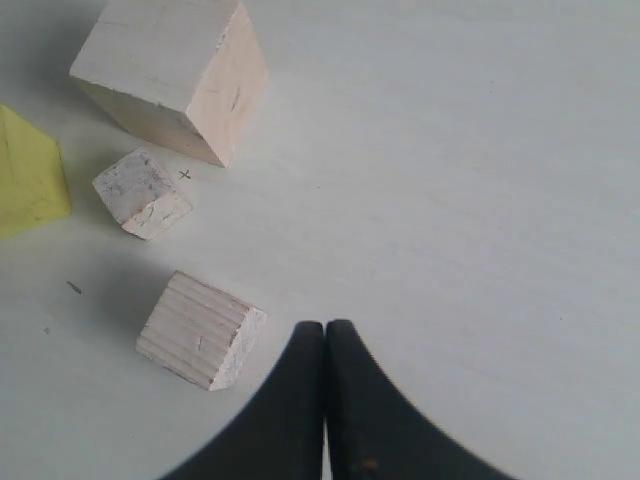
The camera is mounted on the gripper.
Of pixel 463,123 and the largest pale cube at 171,75, the one sitting further away is pixel 463,123.
The layered-grain cube at 201,331 is at a depth of 0.272 meters.
Between pixel 264,458 and pixel 375,218, the one closer to the camera is pixel 264,458.
Judging by eye, the smallest cube at 143,193 is 0.307 meters from the camera.
